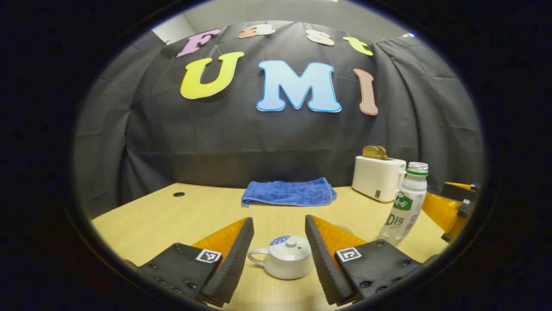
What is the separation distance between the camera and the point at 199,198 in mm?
464

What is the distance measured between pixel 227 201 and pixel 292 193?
24.1 cm

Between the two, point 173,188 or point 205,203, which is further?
point 173,188

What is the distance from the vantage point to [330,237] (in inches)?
3.52

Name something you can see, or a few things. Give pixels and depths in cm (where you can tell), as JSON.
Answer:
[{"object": "table", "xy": [151, 220]}, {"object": "small white teapot", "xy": [287, 258], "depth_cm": 11.9}, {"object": "folded blue towel", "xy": [287, 193], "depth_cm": 49.2}, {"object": "white toaster", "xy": [377, 177], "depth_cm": 39.5}]

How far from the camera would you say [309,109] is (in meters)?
0.559

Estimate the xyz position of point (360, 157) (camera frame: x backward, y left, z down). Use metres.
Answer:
(-0.505, -0.354, -0.011)

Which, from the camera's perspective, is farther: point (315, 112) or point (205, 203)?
point (315, 112)

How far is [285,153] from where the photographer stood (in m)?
0.578

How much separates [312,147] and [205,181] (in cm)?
52.8

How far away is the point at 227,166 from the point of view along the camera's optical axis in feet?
1.907

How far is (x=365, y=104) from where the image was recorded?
55.6cm

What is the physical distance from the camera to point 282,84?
21.47 inches

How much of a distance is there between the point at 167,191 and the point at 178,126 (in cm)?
35.8

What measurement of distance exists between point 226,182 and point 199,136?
27.0cm

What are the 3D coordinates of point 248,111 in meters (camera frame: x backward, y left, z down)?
(-0.557, 0.122, -0.239)

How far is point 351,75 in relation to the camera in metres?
0.540

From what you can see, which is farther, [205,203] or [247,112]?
[247,112]
